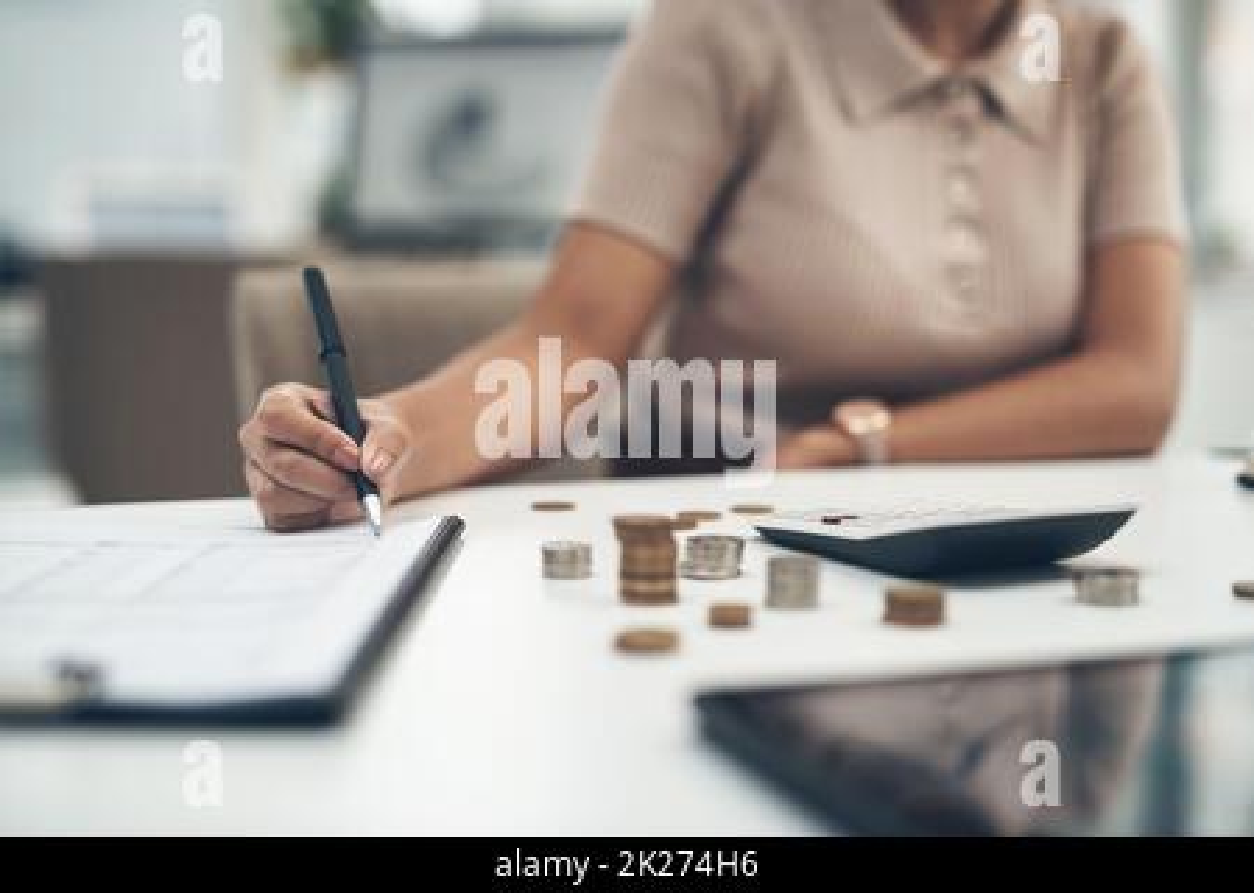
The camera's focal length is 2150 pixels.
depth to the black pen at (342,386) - 1.14 m
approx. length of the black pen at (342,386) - 0.15 m
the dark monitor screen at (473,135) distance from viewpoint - 2.74 m
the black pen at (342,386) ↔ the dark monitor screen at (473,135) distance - 1.64 m
